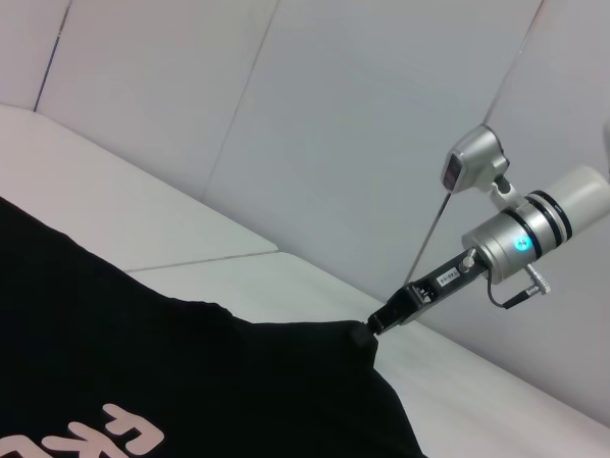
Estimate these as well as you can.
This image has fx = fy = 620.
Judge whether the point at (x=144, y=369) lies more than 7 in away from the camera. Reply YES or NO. YES.
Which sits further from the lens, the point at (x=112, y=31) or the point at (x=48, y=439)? It's the point at (x=112, y=31).
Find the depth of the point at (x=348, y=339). The point at (x=348, y=339) sits about 24.5 in away.
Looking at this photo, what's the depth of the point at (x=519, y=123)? 31.0 in or so.
